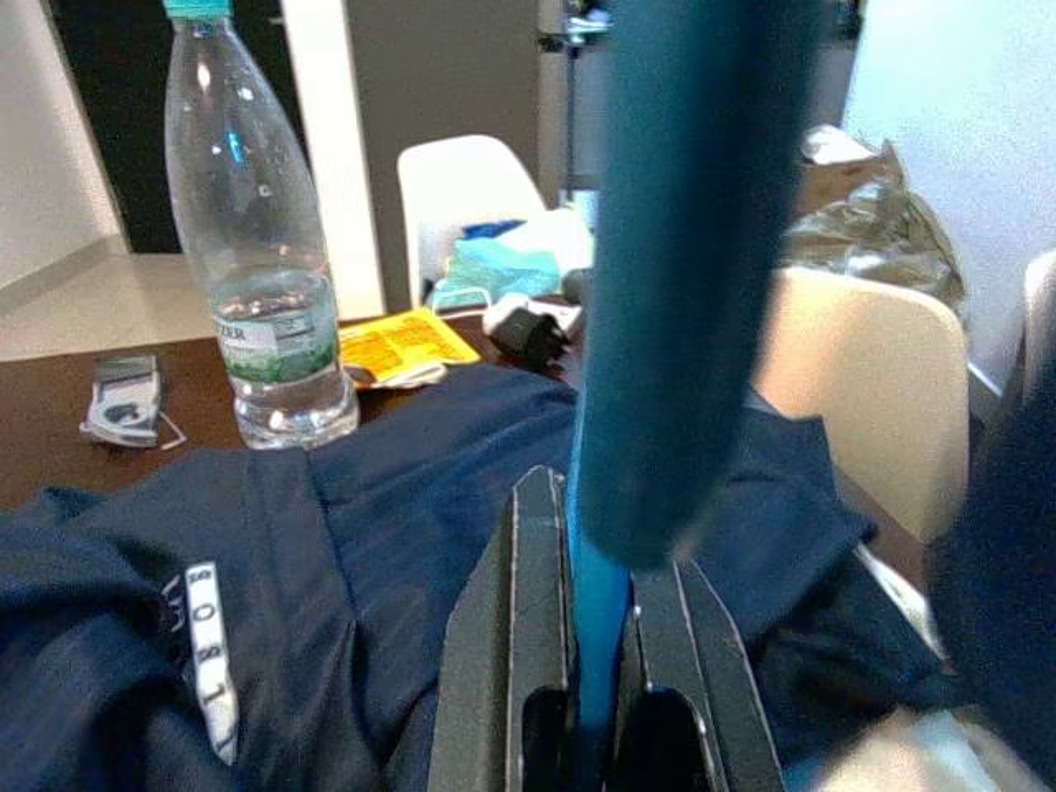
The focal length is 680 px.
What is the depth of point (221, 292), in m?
0.34
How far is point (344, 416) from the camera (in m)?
0.40
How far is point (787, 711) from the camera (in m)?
0.21
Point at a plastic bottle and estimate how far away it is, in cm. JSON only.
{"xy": [256, 281], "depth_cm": 33.5}
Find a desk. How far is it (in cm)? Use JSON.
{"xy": [66, 464], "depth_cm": 42.3}
